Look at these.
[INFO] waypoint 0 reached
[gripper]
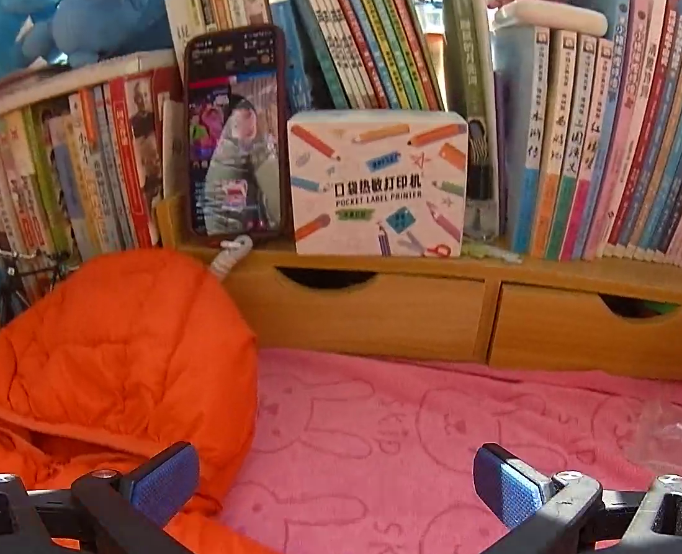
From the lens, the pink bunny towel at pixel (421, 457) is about two hundred seventy-four millimetres away.
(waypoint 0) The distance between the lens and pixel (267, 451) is two hundred eighty-two millimetres.
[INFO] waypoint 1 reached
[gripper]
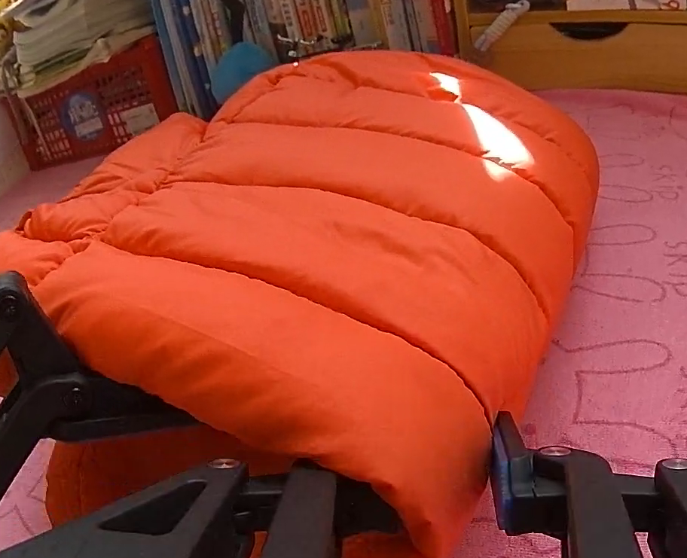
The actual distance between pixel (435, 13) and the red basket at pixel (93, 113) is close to four hundred ninety-one millimetres.
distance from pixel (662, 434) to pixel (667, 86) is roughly three hundred eighty-two millimetres
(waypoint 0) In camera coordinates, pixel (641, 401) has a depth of two hundred ninety-six millimetres.
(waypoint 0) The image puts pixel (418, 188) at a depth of two hundred ninety-six millimetres.
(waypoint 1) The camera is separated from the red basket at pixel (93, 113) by seven hundred eighteen millimetres.
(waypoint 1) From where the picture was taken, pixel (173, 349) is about one hundred eleven millimetres away.
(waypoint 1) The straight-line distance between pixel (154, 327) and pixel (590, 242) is two hundred seventy-one millimetres.
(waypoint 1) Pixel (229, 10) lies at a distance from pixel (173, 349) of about five hundred sixty-five millimetres.
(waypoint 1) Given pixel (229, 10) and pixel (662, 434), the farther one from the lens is pixel (229, 10).
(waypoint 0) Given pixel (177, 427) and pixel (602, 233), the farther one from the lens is pixel (602, 233).
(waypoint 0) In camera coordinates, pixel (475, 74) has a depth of three hundred fifteen millimetres.
